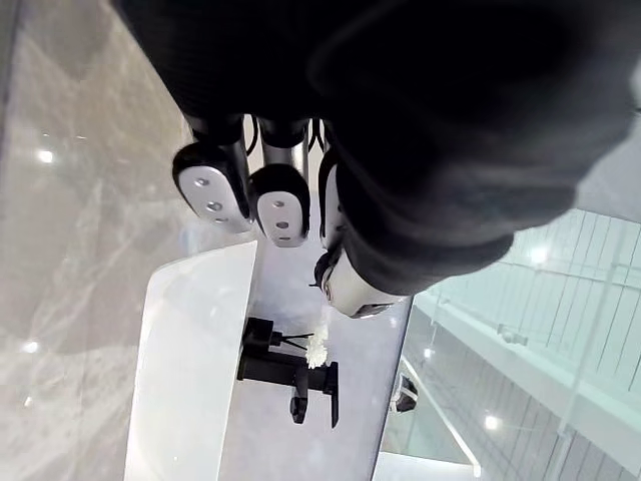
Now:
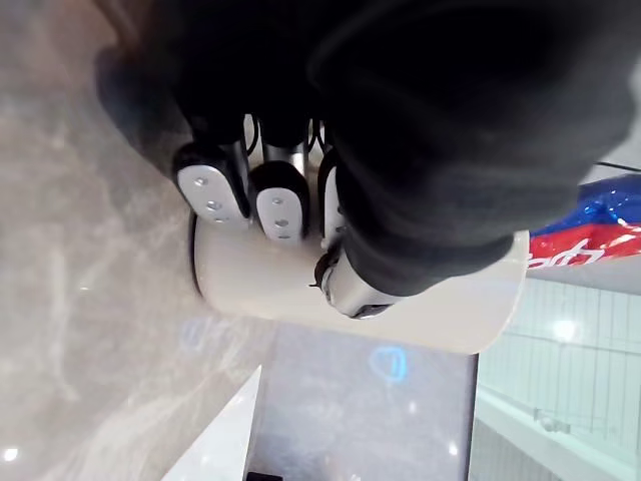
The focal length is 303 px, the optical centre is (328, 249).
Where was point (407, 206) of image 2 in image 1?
on the gripper
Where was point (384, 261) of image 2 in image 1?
on the gripper
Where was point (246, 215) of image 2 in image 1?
on the gripper
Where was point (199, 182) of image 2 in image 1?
on the gripper
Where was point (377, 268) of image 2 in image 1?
on the gripper
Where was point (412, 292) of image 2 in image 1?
on the gripper
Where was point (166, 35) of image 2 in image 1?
on the gripper
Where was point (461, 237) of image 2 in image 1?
on the gripper
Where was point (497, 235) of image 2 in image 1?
on the gripper
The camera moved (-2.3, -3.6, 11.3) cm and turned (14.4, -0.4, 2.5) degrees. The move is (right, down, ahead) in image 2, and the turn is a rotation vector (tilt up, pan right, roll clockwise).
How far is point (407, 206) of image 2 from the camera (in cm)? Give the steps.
Match in image 1: it moves with the camera, so can't triangulate
Depth by eye ~ 6.6 cm
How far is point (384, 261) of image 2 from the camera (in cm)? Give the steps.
Match in image 1: it moves with the camera, so can't triangulate
Depth by eye ~ 8.3 cm
